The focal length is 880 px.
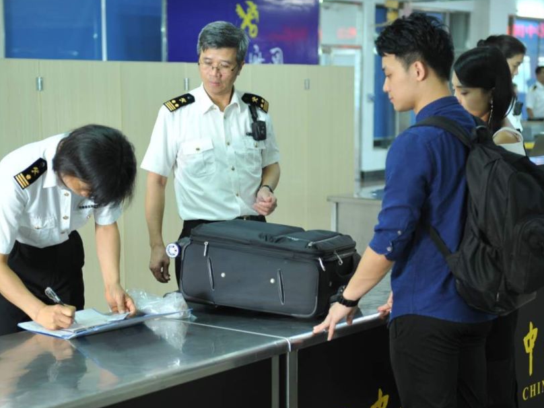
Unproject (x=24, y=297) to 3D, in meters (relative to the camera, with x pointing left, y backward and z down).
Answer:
(0.57, -2.01, 0.21)

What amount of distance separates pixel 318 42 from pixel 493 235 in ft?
29.9

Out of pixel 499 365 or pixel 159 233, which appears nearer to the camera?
pixel 499 365

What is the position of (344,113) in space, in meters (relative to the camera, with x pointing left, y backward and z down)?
(-0.52, -6.44, -0.66)

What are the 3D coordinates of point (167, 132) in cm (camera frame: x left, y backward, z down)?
(34, -290, -23)

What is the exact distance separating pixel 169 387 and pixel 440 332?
0.59 m

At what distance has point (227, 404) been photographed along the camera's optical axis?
1.86 meters

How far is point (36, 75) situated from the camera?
4557 mm

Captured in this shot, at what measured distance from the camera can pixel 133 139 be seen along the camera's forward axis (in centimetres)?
505

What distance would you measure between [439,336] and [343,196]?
1.52 meters

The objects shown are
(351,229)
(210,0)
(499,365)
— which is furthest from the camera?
(210,0)

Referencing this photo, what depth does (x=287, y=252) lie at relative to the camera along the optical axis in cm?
212

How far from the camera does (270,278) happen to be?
2139 millimetres

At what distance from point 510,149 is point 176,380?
1.17m

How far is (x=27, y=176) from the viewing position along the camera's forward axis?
211cm

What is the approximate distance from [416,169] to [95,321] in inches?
32.5

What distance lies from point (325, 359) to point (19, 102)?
9.45 feet

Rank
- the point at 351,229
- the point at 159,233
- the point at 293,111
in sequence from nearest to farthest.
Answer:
1. the point at 159,233
2. the point at 351,229
3. the point at 293,111

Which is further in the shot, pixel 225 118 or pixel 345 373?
pixel 225 118

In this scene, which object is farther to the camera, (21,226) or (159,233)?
(159,233)

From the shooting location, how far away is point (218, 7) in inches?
365

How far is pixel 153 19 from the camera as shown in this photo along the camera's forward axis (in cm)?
911

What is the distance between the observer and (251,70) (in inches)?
228
